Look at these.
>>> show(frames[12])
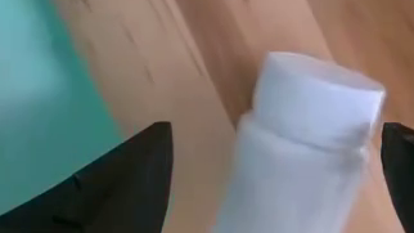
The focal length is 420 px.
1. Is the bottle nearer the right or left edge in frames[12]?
Right.
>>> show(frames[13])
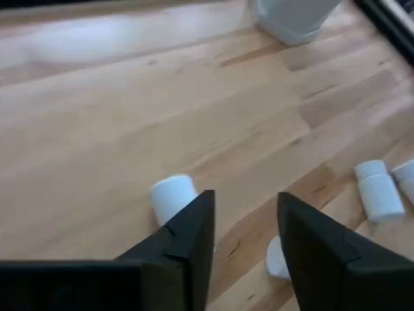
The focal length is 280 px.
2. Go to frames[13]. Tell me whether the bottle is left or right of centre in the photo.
Right.
